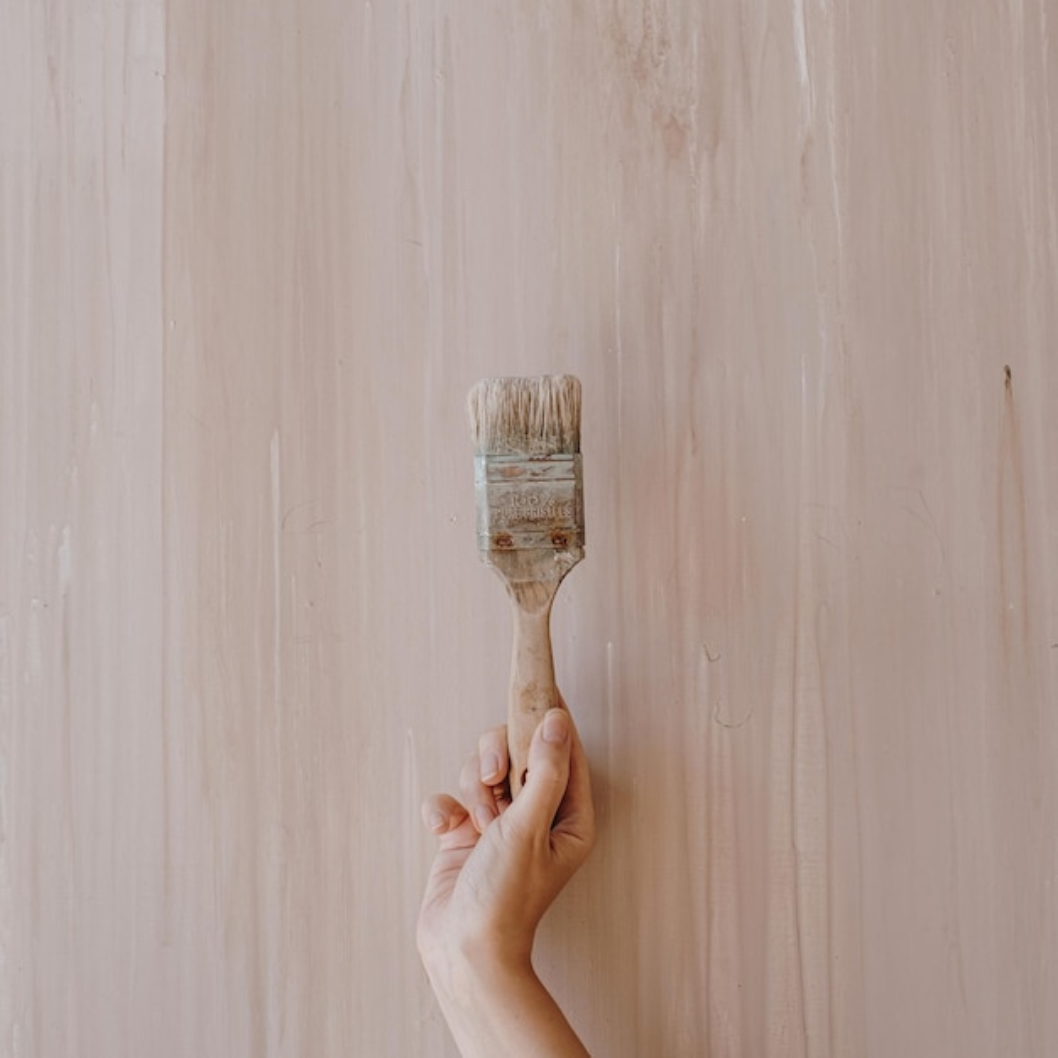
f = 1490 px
How far does the camera sit from the wooden brush handle at [529, 685]? Answer in a sentence.
From the lens, the wooden brush handle at [529, 685] is about 67.0 centimeters away.
How far from the worn bristles at [526, 416] is the wooden brush handle at [529, 685]? Answer in a sentence.
Taking depth into account, the wooden brush handle at [529, 685] and the worn bristles at [526, 416] are 12.1 centimeters apart.
Estimate depth: the paintbrush at [529, 524]. Answer in a sentence.
The distance from the camera to the paintbrush at [529, 524] is 66.6 centimeters.
what is distance of the point at [296, 234] to the camera
Answer in a sentence.
The image puts the point at [296, 234] at a depth of 73.2 centimeters.
Check whether the distance from the camera to the worn bristles at [526, 416] exceeds 50 centimeters. (Y/N)
Y.
What distance is the point at [724, 548] from the camera at? Answer in a sentence.
The point at [724, 548] appears at a camera distance of 71.1 centimeters.
Estimate how far the point at [563, 480] lies from the paintbrush at [529, 524] in the physical scene. Answer in a sentence.
The estimated distance from the point at [563, 480] to the paintbrush at [529, 524] is 2.5 centimeters.
Tell me the distance from the viewpoint to the point at [129, 178]. Answer in a sentence.
By my estimate, the point at [129, 178] is 74.4 centimeters from the camera.
